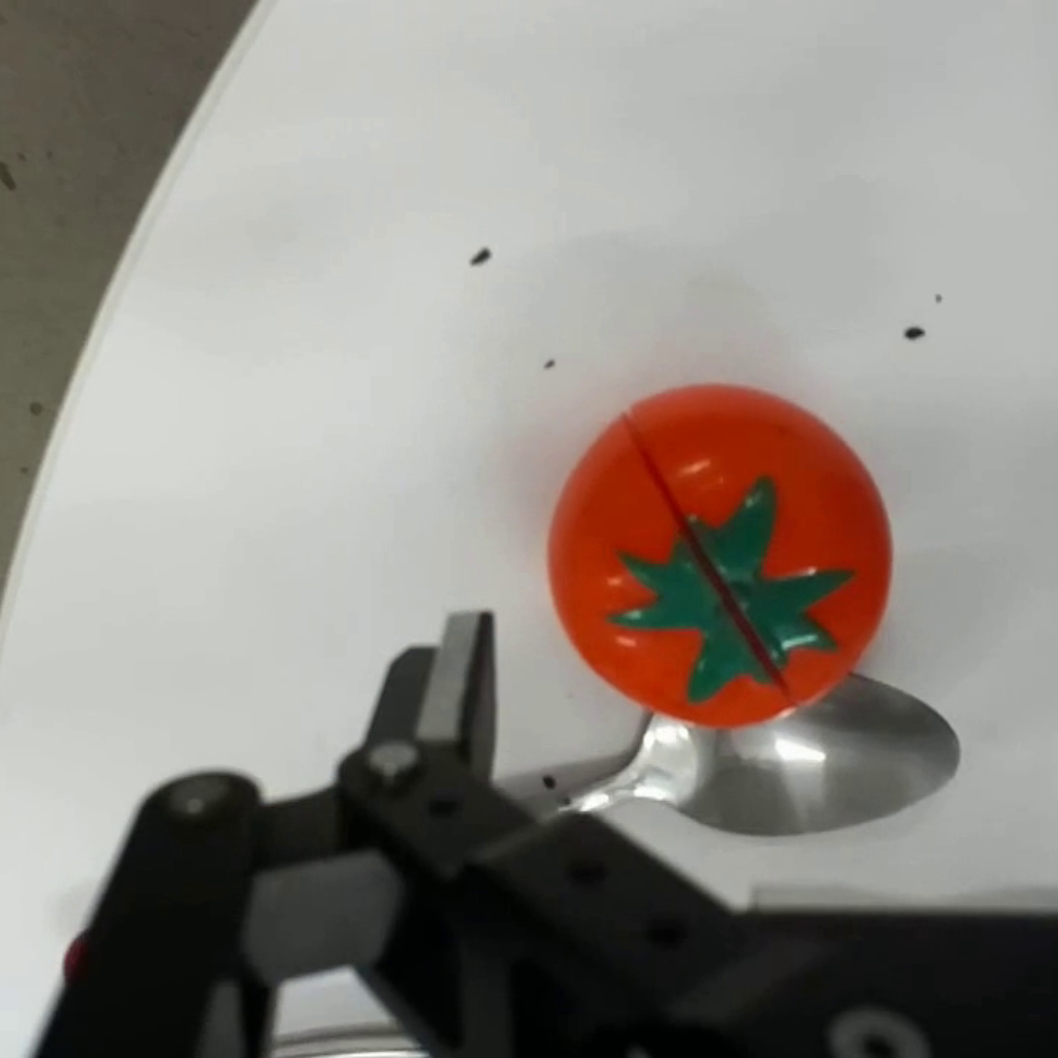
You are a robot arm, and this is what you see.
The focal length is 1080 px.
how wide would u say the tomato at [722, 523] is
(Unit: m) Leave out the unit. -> 0.054
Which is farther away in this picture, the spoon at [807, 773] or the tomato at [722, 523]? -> spoon
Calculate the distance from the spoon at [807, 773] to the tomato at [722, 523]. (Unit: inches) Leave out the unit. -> 2.8
